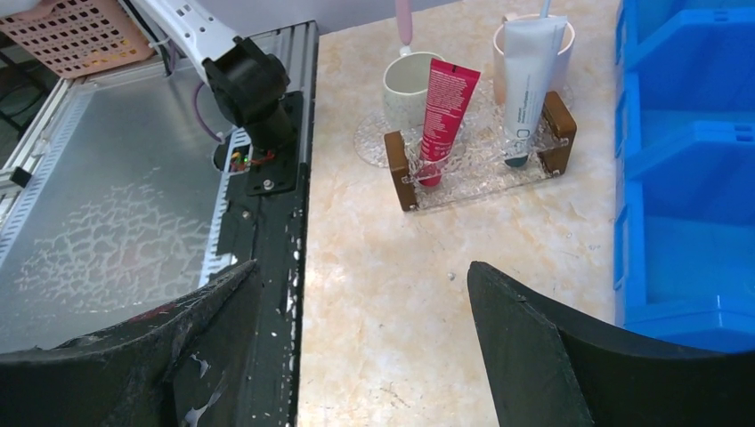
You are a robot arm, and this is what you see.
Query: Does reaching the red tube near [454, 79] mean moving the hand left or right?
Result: Right
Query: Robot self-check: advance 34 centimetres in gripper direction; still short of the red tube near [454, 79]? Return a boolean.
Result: False
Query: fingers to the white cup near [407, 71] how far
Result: Around 39.0 centimetres
